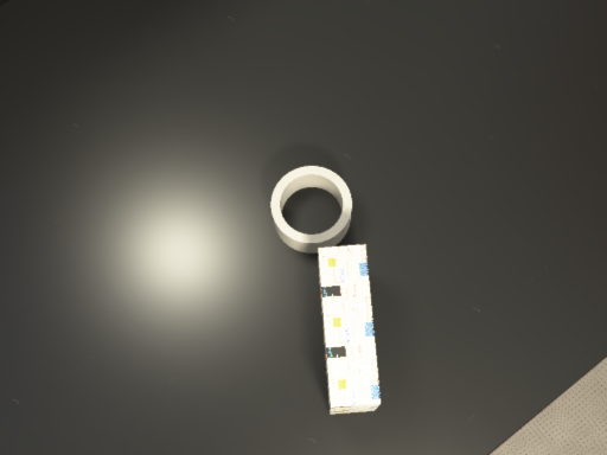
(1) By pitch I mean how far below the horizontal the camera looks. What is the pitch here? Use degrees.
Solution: Approximately 74°
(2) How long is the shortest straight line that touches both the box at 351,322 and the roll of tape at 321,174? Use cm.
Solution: Approximately 2.4 cm
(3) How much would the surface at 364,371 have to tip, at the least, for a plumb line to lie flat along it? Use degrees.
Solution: Approximately 90°
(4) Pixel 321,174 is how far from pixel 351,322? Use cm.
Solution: Approximately 20.6 cm
